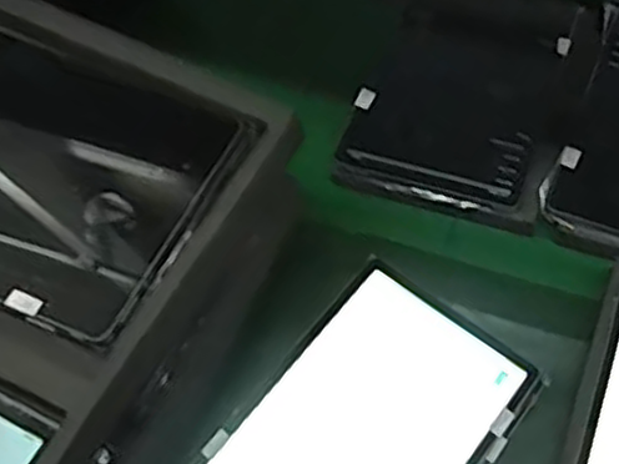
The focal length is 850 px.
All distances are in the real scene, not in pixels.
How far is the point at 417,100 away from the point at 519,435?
12.47 inches

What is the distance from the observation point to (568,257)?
0.683m

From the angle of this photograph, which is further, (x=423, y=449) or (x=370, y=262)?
(x=370, y=262)

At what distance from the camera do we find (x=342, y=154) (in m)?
0.748

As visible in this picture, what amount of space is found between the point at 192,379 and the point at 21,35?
0.275 metres

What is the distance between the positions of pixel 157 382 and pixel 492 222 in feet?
0.961

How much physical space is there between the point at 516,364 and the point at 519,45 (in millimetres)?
329

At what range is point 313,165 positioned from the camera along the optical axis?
745mm

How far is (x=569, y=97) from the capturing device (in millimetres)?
755

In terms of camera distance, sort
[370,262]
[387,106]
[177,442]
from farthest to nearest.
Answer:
1. [387,106]
2. [370,262]
3. [177,442]

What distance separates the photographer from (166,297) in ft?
1.759

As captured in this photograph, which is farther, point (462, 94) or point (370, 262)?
point (462, 94)

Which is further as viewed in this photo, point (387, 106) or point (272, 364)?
point (387, 106)

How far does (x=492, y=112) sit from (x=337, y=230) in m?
0.192

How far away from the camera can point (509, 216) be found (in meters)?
0.706

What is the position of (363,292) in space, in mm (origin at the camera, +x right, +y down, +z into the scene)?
(45, 48, 691)

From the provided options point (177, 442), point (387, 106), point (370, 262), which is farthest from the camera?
point (387, 106)

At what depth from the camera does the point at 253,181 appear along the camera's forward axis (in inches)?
22.26

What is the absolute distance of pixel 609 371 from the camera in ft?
1.974

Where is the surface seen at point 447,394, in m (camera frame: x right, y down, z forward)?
(0.105, 0.123, 0.646)

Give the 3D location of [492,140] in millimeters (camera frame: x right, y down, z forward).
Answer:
(164, -82, 749)

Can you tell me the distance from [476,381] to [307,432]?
13.0cm

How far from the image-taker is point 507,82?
0.791 m
